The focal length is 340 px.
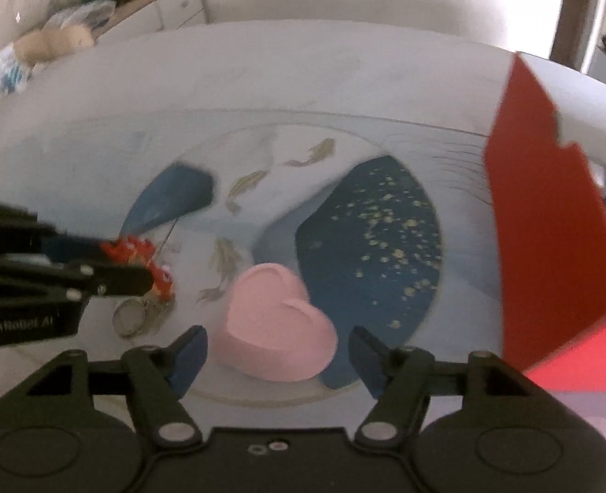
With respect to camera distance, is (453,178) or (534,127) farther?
(453,178)

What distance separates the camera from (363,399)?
172mm

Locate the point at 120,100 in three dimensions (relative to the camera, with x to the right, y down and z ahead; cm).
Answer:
(-23.6, -19.4, 37.4)

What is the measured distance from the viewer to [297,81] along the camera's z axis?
0.362 metres

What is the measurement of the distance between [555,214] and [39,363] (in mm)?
337

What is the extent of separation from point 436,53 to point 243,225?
0.392 m

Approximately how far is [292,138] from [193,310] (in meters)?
0.177

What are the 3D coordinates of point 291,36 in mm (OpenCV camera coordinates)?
(-13, -316, 447)

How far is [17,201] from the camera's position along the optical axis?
27.9 centimetres

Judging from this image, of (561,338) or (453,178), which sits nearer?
(561,338)

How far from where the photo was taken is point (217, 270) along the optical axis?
0.731 feet

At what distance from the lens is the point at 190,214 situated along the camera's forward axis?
251 millimetres

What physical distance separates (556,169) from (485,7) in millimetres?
1088

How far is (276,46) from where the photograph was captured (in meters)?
0.425

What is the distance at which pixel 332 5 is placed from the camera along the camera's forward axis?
94.8cm

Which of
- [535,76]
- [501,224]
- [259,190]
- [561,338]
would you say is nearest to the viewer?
[561,338]

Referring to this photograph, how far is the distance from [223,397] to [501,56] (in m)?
0.594

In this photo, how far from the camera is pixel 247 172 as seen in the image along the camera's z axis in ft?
0.901

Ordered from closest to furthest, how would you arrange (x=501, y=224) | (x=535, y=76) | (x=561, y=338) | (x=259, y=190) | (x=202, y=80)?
1. (x=561, y=338)
2. (x=535, y=76)
3. (x=501, y=224)
4. (x=259, y=190)
5. (x=202, y=80)

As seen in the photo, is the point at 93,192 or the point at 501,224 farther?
the point at 93,192

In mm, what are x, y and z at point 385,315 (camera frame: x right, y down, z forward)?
(50, 41, 200)

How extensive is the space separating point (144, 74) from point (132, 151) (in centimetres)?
19.9

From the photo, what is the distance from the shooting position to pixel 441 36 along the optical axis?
45.2cm
